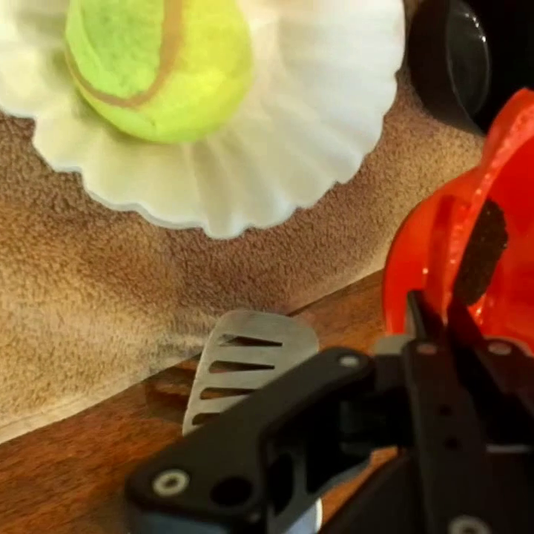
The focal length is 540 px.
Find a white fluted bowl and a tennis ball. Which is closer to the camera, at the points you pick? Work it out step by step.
White fluted bowl: pixel (222, 184), depth ≈ 22.2 cm
Tennis ball: pixel (159, 60), depth ≈ 17.6 cm
Depths: 17.6 < 22.2
Closer to the camera: tennis ball
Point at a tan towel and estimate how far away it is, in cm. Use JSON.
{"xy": [31, 299], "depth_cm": 21.8}
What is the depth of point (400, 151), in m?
0.307
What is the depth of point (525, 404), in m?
0.100
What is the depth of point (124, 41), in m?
0.172
